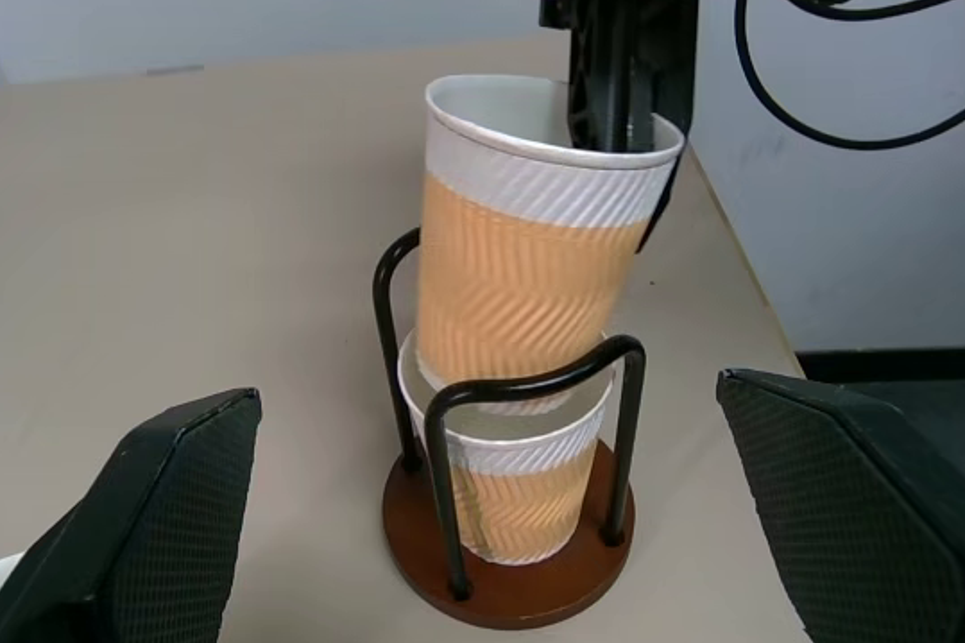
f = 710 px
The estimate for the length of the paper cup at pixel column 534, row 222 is 9.1 cm.
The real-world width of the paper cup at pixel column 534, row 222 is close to 5.9 cm.
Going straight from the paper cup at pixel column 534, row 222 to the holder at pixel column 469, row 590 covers 14.8 cm.
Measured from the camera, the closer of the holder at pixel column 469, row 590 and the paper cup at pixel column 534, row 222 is the paper cup.
